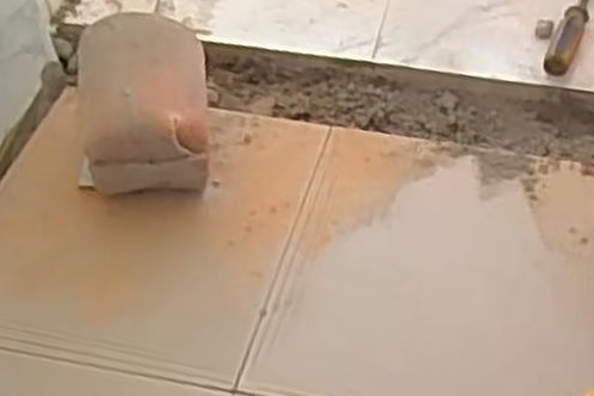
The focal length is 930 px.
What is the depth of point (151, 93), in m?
0.757
